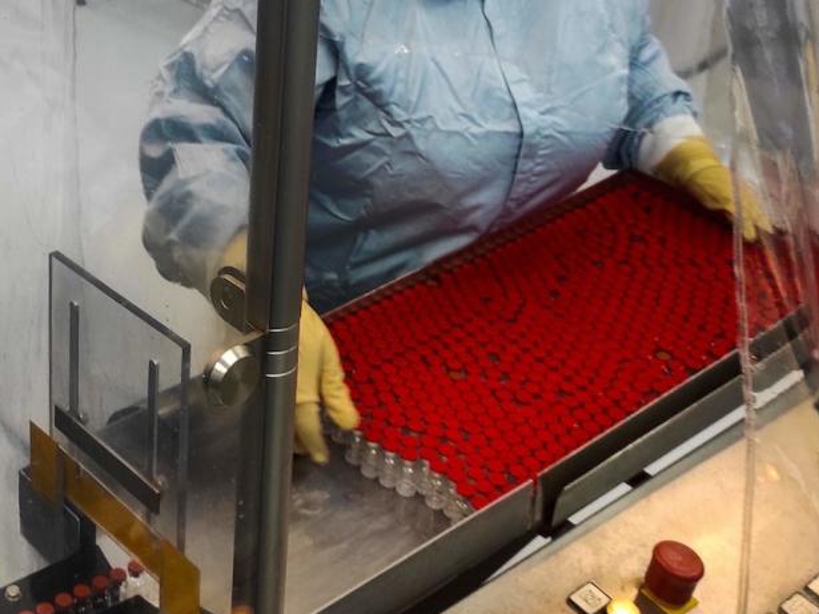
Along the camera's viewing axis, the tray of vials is 2.0 m out.
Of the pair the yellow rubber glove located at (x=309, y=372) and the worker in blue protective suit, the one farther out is the worker in blue protective suit.
